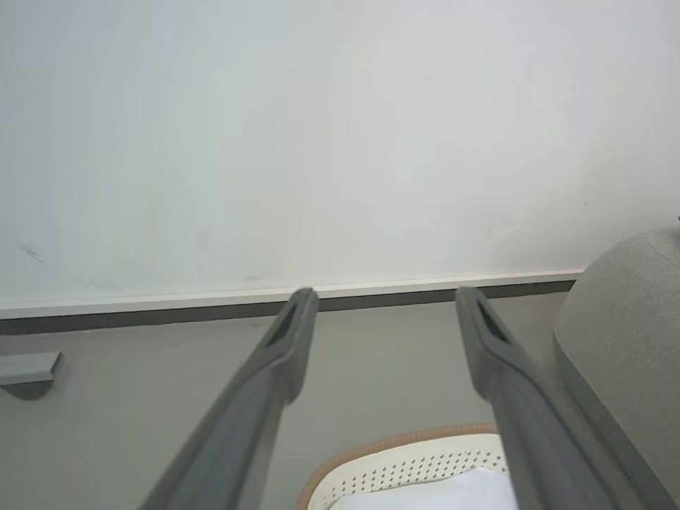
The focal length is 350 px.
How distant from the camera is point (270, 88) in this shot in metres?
0.507

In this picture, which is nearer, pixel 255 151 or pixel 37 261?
pixel 255 151

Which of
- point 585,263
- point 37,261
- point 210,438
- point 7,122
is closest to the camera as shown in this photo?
point 210,438

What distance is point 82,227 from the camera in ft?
1.948

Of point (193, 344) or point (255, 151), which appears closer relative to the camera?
point (255, 151)

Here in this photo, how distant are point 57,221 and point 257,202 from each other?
0.311 m

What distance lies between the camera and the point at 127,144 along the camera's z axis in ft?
1.737

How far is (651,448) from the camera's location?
1.288 ft

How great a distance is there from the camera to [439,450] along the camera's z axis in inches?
16.28

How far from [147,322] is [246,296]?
7.97 inches

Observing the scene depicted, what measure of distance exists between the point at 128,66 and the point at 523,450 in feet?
1.919

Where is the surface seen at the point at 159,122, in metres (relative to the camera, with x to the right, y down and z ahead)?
(-0.252, -0.186, 0.518)

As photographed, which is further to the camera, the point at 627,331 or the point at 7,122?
the point at 7,122

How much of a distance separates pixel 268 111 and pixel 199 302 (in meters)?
0.386

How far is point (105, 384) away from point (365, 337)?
1.537ft

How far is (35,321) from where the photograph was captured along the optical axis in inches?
26.54

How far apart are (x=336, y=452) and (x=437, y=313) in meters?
0.380

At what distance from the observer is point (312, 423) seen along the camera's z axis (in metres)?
0.561

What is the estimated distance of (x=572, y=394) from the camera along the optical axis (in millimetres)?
556

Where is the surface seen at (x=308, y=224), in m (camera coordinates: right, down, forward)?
(-0.055, -0.055, 0.642)

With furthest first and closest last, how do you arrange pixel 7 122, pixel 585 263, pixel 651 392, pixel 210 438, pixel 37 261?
1. pixel 585 263
2. pixel 37 261
3. pixel 7 122
4. pixel 651 392
5. pixel 210 438

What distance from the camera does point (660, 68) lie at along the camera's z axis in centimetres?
53.6

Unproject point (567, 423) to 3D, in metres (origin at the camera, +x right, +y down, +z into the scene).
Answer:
(0.043, 0.032, 0.058)
